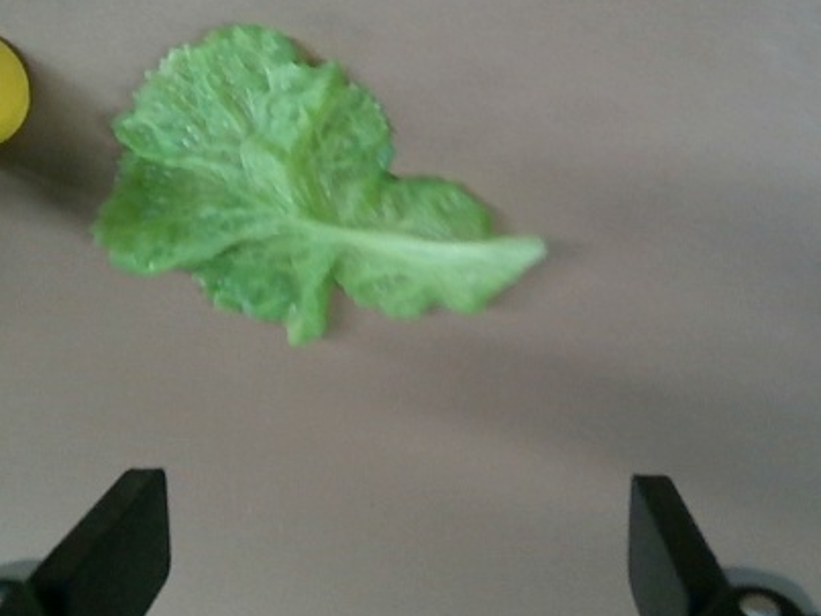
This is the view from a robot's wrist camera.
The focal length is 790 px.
What lateral and vertical jog brings the TCP onto the line toward the lettuce at (255, 186) (mm)?
=> 65 mm left, 50 mm up
Teleop check — nudging the hand 300 mm forward, would it still be short of the lettuce at (255, 186)? Yes or no?
=> No
